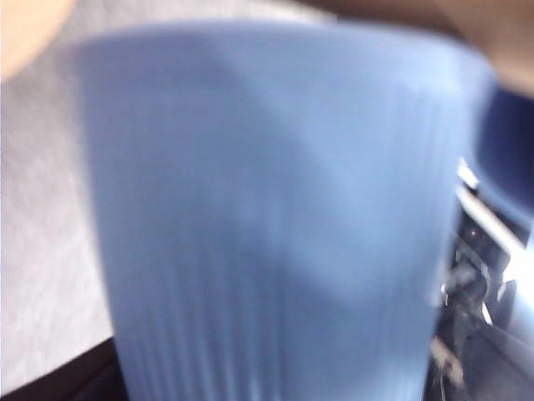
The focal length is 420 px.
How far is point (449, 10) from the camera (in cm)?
8.0
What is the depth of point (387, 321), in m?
0.081
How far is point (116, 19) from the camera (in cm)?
21.3
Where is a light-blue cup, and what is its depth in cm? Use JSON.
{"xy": [272, 160], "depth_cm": 6.7}
